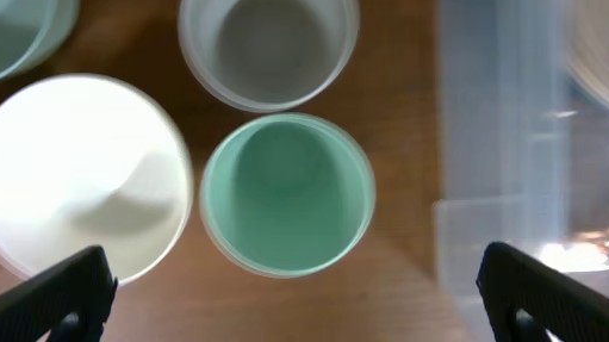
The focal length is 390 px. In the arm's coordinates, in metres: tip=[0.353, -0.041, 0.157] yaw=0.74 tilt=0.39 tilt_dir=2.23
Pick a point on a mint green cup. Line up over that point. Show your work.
Mint green cup: at (287, 182)
Spot straight below the gripper: (291, 164)
Gap right in the image ≈ -0.002 m
Gap up in the image ≈ -0.013 m
Image right, in the arm's axes = (cos(yaw), sin(yaw)) = (cos(0.74), sin(0.74)) = (0.738, 0.674)
Image up, in the arm's axes = (-sin(yaw), cos(yaw)) = (-0.674, 0.738)
Move = gap right × image right + gap up × image up = -0.002 × (0.738, 0.674) + (-0.013) × (-0.674, 0.738) = (0.007, -0.011) m
New position = tip + move = (0.353, -0.041) + (0.007, -0.011) = (0.360, -0.052) m
Length of the move = √(0.007² + (-0.011)²) = 0.013 m
Lined up before the move (within 0.02 m)? 0.013 < 0.02, so yes
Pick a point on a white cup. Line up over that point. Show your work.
White cup: at (80, 173)
Spot straight below the gripper: (291, 164)
Gap right in the image ≈ -0.139 m
Gap up in the image ≈ -0.007 m
Image right, in the arm's axes = (cos(yaw), sin(yaw)) = (cos(0.74), sin(0.74)) = (0.738, 0.674)
Image up, in the arm's axes = (-sin(yaw), cos(yaw)) = (-0.674, 0.738)
Move = gap right × image right + gap up × image up = -0.139 × (0.738, 0.674) + (-0.007) × (-0.674, 0.738) = (-0.098, -0.099) m
New position = tip + move = (0.353, -0.041) + (-0.098, -0.099) = (0.255, -0.140) m
Length of the move = √((-0.098)² + (-0.099)²) = 0.139 m
Lined up before the move (within 0.02 m)? 0.139 ≥ 0.02, so no
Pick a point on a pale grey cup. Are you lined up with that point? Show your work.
Pale grey cup: at (268, 7)
Spot straight below the gripper: (291, 164)
Gap right in the image ≈ -0.016 m
Gap up in the image ≈ 0.101 m
Image right, in the arm's axes = (cos(yaw), sin(yaw)) = (cos(0.74), sin(0.74)) = (0.738, 0.674)
Image up, in the arm's axes = (-sin(yaw), cos(yaw)) = (-0.674, 0.738)
Move = gap right × image right + gap up × image up = -0.016 × (0.738, 0.674) + 0.101 × (-0.674, 0.738) = (-0.080, 0.064) m
New position = tip + move = (0.353, -0.041) + (-0.080, 0.064) = (0.273, 0.023) m
Length of the move = √((-0.080)² + 0.064²) = 0.102 m
Lined up (within 0.02 m)? 0.102 ≥ 0.02, so no
